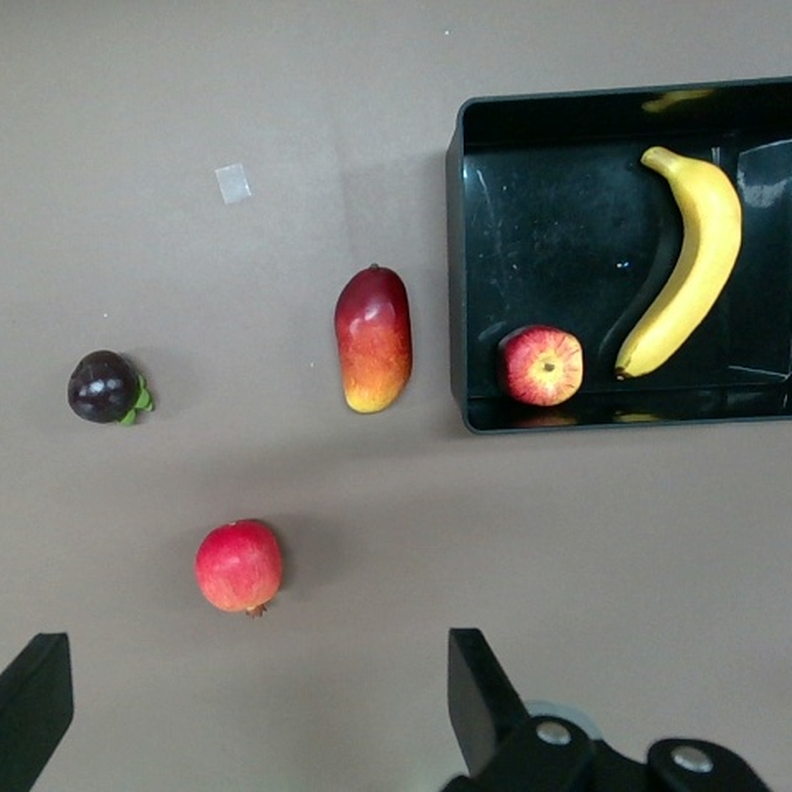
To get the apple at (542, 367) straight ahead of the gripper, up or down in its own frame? Up.
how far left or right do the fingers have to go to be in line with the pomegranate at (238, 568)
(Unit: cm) Left: 4.6 cm.
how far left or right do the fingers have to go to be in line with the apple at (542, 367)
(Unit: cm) Right: 20.0 cm.
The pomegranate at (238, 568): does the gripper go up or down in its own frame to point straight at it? Down.
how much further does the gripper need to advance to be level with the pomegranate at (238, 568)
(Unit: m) About 0.371 m.
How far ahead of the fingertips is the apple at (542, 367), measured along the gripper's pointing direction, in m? About 0.352 m.
